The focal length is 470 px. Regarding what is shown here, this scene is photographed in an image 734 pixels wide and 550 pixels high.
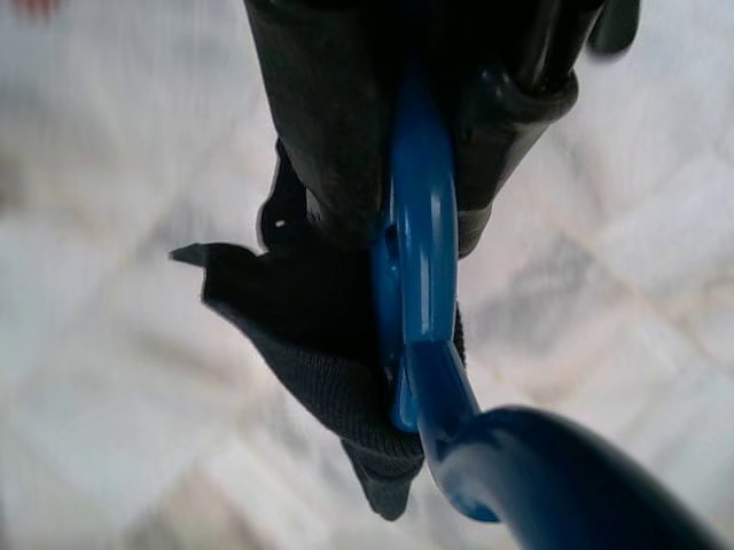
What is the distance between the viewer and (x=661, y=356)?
2.492 ft

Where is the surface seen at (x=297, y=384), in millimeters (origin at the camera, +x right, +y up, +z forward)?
(-14, -23, 90)

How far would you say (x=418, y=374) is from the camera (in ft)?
0.224

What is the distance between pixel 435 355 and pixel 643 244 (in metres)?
0.810

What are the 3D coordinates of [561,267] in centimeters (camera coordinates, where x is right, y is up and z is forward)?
(30.8, 0.1, 73.5)

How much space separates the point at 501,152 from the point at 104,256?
28.50 inches

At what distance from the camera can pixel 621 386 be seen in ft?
2.429

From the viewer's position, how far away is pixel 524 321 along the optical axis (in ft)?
2.348

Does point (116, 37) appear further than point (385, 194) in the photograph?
Yes

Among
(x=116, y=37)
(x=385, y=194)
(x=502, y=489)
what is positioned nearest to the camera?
(x=502, y=489)

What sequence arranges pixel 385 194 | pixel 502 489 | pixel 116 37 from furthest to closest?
1. pixel 116 37
2. pixel 385 194
3. pixel 502 489

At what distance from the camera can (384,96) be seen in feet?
0.197

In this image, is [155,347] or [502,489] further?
[155,347]

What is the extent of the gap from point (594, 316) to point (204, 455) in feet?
2.138

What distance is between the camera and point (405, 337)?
0.074 meters

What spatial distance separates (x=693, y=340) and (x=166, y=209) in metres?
0.866

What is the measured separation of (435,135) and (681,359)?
2.916ft

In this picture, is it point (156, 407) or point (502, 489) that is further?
point (156, 407)

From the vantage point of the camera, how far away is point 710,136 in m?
0.635

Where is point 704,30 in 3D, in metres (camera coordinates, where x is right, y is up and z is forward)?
(0.429, 0.303, 0.592)

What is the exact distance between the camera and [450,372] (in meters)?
0.066

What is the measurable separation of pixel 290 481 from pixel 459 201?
75.4cm

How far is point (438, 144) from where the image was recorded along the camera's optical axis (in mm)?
62
